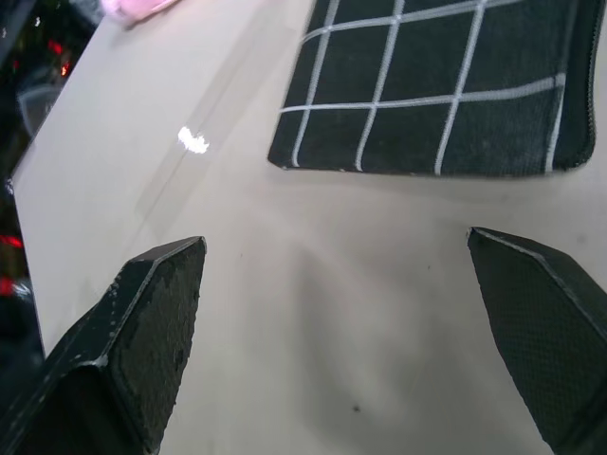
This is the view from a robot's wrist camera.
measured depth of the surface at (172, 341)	75 mm
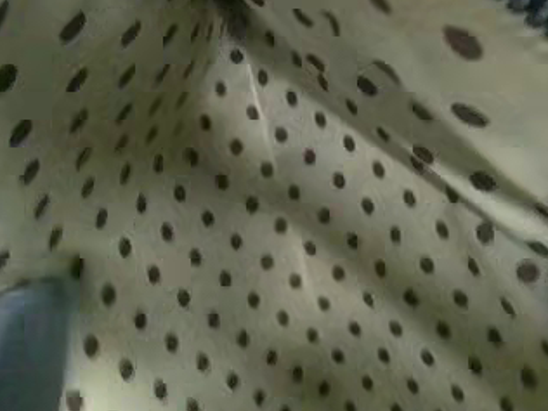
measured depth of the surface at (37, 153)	83 mm
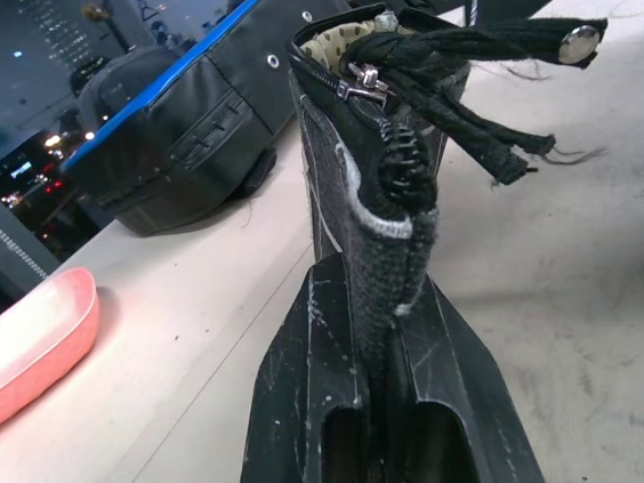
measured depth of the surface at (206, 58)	376 mm
